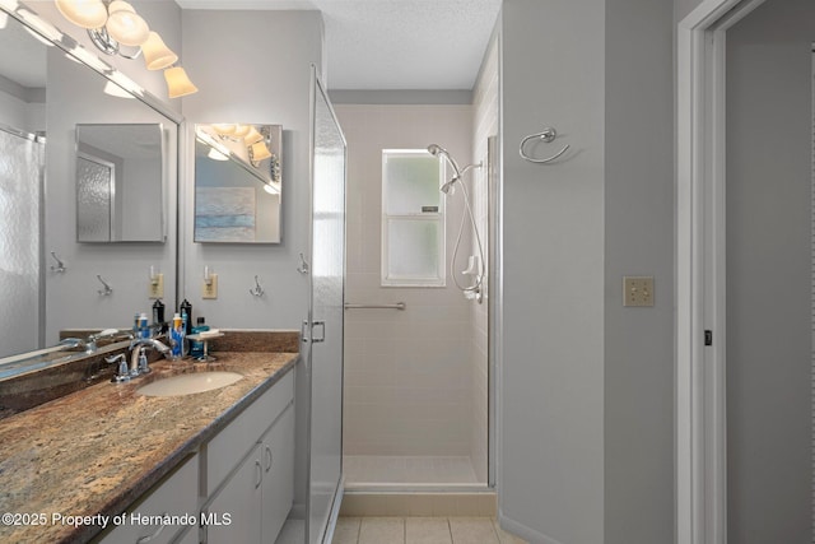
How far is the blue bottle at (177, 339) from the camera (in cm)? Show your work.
Edge pixels: (177, 313), (177, 358)
Physical size ~ 20.3 cm
Apparent size = 358 - 313 = 45 px
Focal length ~ 430 px
Depth = focal length * physical size / apparent size = 430 * 20.3 / 45 = 194.0 cm
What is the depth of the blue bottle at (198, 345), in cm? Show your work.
Edge pixels: (202, 316), (193, 358)
Physical size ~ 19.4 cm
Apparent size = sqrt((202 - 193)**2 + (358 - 316)**2) = 43 px
Depth = focal length * physical size / apparent size = 430 * 19.4 / 43 = 194.0 cm
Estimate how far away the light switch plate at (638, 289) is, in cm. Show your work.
Edge pixels: (622, 291), (654, 291)
Physical size ~ 12.8 cm
Apparent size = 654 - 622 = 32 px
Depth = focal length * physical size / apparent size = 430 * 12.8 / 32 = 172.0 cm
